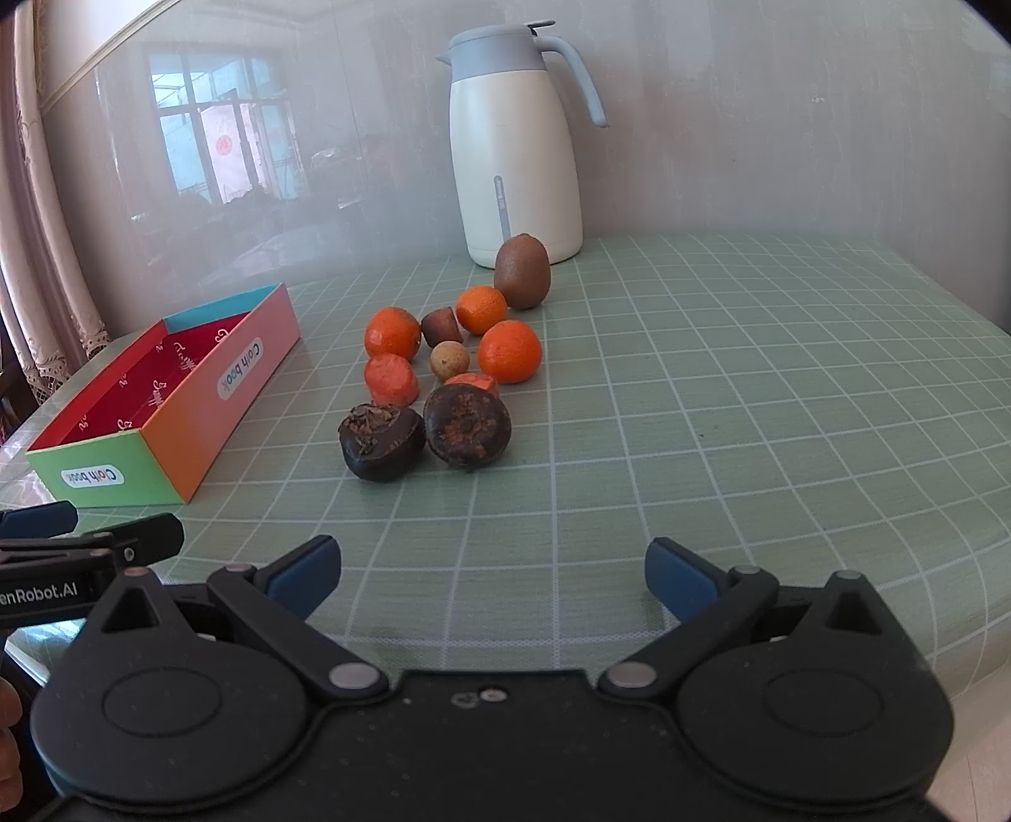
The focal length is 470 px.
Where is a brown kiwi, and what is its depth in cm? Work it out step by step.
Location: (521, 263)
Edge pixels: (494, 271), (550, 271)
Size in pixels = 550 − 494 = 56 px
Real size ≈ 4.5 cm
Depth = focal length × real size / size in pixels = 470 × 4.5 / 56 = 37.8 cm
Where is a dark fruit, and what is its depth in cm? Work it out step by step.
Location: (380, 437)
Edge pixels: (376, 481), (385, 404)
Size in pixels = √((385 − 376)² + (481 − 404)²) = 78 px
Real size ≈ 3.9 cm
Depth = focal length × real size / size in pixels = 470 × 3.9 / 78 = 23.5 cm
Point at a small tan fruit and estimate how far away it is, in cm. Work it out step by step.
Location: (450, 358)
Edge pixels: (431, 367), (467, 351)
Size in pixels = √((467 − 431)² + (367 − 351)²) = 39 px
Real size ≈ 2.5 cm
Depth = focal length × real size / size in pixels = 470 × 2.5 / 39 = 30.1 cm
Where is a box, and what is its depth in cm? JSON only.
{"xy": [145, 429], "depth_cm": 20.9}
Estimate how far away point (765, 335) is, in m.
0.293
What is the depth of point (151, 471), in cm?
22.2
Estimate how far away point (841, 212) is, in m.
0.470
